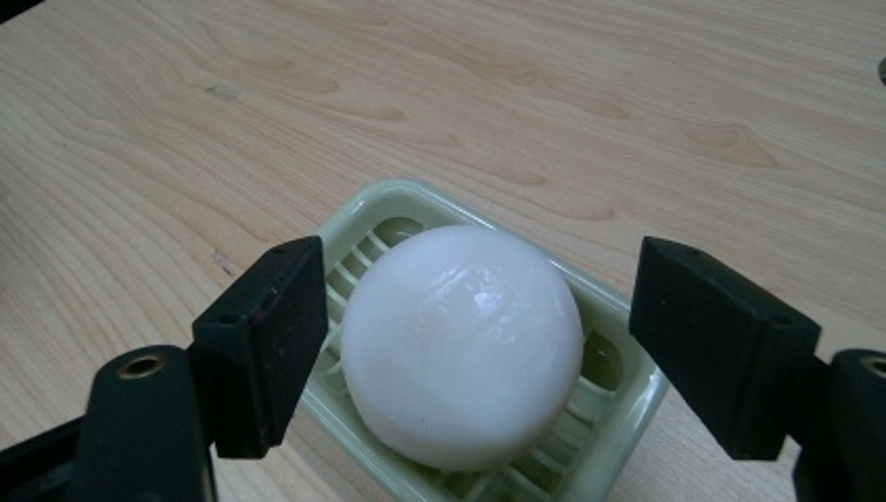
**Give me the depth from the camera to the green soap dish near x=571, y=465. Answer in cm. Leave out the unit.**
12

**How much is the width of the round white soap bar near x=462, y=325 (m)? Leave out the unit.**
0.06

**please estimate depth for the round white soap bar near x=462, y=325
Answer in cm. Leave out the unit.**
12

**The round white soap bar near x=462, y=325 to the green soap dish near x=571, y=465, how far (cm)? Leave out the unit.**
5

